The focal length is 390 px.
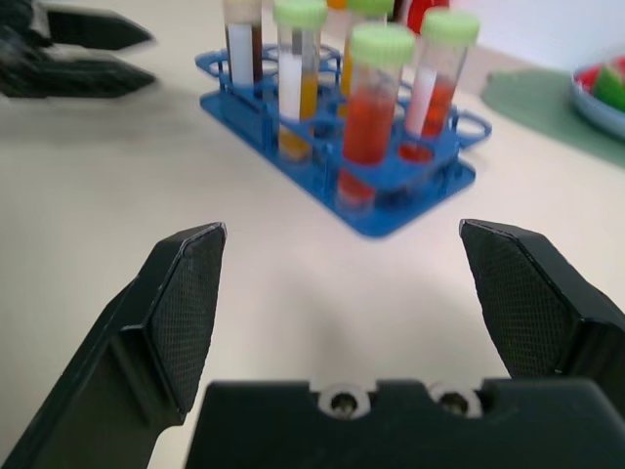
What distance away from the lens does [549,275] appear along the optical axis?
6.8 cm

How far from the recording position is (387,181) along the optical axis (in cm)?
22.9

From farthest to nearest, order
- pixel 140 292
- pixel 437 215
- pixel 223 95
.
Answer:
1. pixel 223 95
2. pixel 437 215
3. pixel 140 292

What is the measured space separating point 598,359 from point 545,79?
54.7 centimetres

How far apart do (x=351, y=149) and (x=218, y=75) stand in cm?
16.5

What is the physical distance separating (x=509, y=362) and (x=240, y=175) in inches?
10.02

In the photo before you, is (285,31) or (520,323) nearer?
(520,323)

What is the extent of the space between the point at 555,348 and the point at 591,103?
42.8 cm

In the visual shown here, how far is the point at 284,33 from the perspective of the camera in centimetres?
23.5

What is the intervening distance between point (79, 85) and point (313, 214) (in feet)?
0.574

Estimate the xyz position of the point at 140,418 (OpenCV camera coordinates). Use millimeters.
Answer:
(-29, 31, 65)

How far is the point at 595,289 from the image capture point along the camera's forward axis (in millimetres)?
65

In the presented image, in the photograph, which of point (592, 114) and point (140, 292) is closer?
point (140, 292)

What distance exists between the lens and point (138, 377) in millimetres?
63

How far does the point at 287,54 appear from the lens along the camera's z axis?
0.802 ft

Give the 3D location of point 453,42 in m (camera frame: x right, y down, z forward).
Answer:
(0.084, -0.111, 0.222)

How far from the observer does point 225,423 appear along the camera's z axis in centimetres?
4.8

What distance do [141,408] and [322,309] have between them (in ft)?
0.503

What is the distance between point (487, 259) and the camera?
89 mm

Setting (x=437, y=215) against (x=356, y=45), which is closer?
(x=356, y=45)

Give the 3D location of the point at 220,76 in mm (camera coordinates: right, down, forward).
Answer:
(-75, -134, 327)

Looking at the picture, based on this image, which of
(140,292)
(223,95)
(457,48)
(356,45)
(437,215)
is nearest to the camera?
(140,292)

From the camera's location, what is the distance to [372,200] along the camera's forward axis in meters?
0.260
